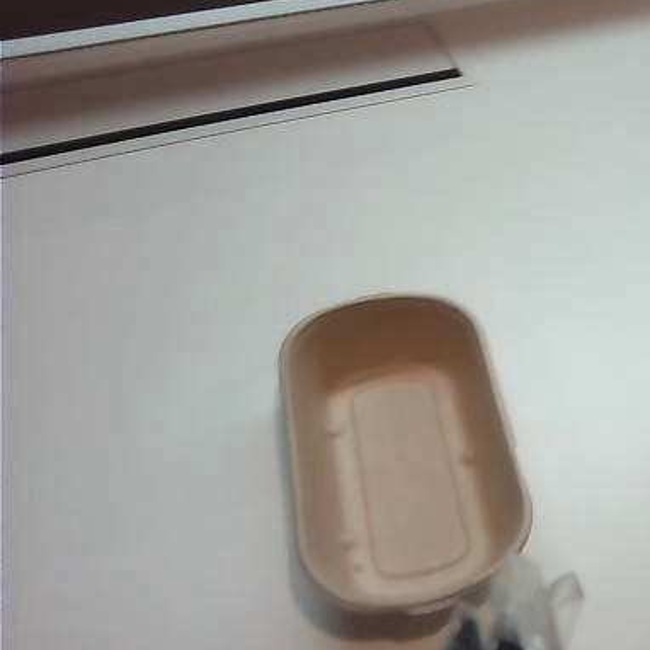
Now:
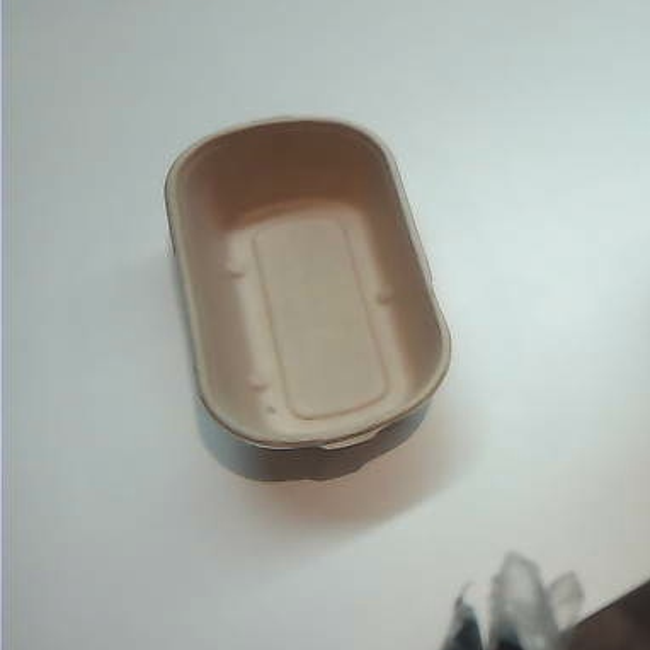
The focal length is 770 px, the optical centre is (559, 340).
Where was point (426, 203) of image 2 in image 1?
[510, 364]
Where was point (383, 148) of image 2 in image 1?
[474, 322]
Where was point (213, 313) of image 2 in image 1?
[312, 474]
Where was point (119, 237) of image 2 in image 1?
[232, 402]
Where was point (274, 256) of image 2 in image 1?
[369, 417]
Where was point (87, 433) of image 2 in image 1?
[189, 591]
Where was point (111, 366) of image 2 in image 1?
[216, 525]
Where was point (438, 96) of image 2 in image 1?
[522, 265]
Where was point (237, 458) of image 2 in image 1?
[325, 618]
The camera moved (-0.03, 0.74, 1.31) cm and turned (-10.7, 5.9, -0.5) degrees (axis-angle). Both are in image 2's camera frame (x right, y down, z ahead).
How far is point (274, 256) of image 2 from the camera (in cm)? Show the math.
Match in image 1: (369, 417)
Lens distortion: small
Without the rotation = (369, 417) rotated by (10.7, -5.9, 0.5) degrees = (282, 271)
Disparity in y = 271 − 256 = 15 px
Pixels from centre = 271 − 340 = -69 px
Depth = (focal length × move down − pixels from centre × move ahead) / disparity = (770 × 0.74 − (-69) × 1.31) / 15 = (569.8 − (-90.39)) / 15 = 660.19 / 15 = 44.0 cm
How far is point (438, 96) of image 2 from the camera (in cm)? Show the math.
Match in image 1: (522, 265)
Lens distortion: small
Without the rotation = (522, 265) rotated by (10.7, -5.9, 0.5) degrees = (440, 113)
Disparity in y = 113 − 96 = 17 px
Pixels from centre = 113 − 340 = -227 px
Depth = (focal length × move down − pixels from centre × move ahead) / disparity = (770 × 0.74 − (-227) × 1.31) / 17 = (569.8 − (-297.37)) / 17 = 867.17 / 17 = 51.0 cm
